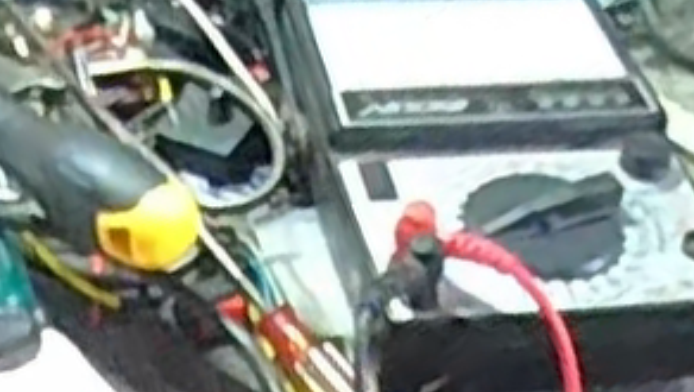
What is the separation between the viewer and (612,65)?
1.609ft

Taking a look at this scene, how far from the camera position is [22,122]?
1.391 ft

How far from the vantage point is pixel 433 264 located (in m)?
0.388

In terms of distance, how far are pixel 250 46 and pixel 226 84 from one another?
0.034 meters

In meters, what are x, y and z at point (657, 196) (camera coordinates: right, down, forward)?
(0.093, 0.000, 0.443)

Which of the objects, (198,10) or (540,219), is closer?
(540,219)

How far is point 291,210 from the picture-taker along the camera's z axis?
1.604 feet

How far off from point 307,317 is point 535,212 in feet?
0.239

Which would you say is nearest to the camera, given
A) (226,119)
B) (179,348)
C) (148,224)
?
(148,224)

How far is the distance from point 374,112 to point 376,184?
2.7 cm

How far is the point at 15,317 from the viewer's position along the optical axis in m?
0.407

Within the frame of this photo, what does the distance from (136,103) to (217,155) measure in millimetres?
39

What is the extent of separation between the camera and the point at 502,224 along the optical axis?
425 mm

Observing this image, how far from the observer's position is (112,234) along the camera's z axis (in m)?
0.389

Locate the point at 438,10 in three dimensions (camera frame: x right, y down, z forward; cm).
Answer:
(3.2, -6.6, 51.7)

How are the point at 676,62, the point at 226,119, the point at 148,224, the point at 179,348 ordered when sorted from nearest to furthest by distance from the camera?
the point at 148,224 < the point at 179,348 < the point at 226,119 < the point at 676,62

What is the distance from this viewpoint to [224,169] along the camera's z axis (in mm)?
492

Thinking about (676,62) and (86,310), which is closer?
(86,310)

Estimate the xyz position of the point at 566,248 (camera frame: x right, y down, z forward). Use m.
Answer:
(0.064, 0.015, 0.430)

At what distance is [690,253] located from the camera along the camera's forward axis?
42.5cm

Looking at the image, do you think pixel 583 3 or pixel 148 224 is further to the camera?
pixel 583 3

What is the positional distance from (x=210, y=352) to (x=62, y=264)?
0.053 metres

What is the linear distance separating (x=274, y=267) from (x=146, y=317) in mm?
41
